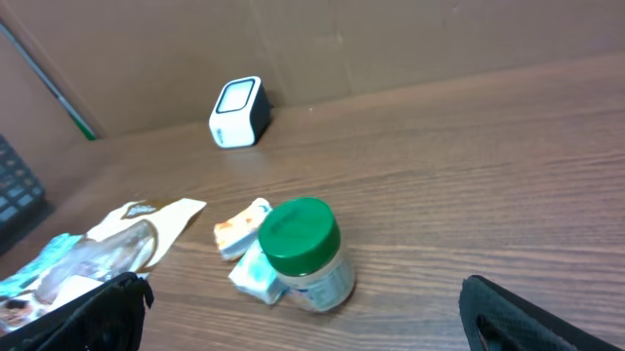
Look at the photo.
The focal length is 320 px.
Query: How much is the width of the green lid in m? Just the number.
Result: 0.059
